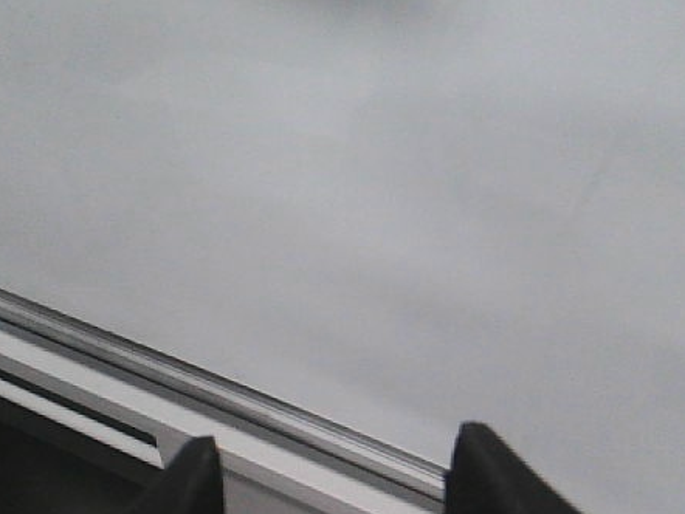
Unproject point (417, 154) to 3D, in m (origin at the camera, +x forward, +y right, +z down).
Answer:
(0.242, 0.024, -0.033)

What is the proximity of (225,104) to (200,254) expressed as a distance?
0.078m

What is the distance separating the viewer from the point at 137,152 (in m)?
0.299

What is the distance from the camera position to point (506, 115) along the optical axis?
221mm

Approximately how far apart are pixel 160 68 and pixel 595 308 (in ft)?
0.555

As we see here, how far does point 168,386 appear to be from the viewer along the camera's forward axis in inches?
15.52

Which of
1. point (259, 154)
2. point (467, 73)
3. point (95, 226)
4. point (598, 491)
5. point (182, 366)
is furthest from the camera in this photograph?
point (182, 366)

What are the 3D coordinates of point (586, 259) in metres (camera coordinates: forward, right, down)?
(0.238, 0.076, 0.001)

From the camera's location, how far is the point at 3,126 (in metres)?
0.324

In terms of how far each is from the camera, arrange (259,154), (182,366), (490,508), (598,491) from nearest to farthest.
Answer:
(490,508), (259,154), (598,491), (182,366)

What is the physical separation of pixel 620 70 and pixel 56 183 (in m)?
0.237

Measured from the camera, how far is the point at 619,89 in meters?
0.203

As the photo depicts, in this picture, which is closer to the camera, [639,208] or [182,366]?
[639,208]

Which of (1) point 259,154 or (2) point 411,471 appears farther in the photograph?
(2) point 411,471

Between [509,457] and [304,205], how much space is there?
0.616ft

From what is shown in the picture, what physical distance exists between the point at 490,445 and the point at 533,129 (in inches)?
5.44

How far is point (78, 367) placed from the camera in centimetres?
42.7

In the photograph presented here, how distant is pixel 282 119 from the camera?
25.8cm

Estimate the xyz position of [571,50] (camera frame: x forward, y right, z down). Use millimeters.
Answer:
(202, 60, -54)

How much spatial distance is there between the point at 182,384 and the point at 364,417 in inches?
3.99

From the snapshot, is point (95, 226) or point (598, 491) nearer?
point (598, 491)

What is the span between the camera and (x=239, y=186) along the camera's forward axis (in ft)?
0.938

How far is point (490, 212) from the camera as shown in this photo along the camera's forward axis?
24.3 centimetres
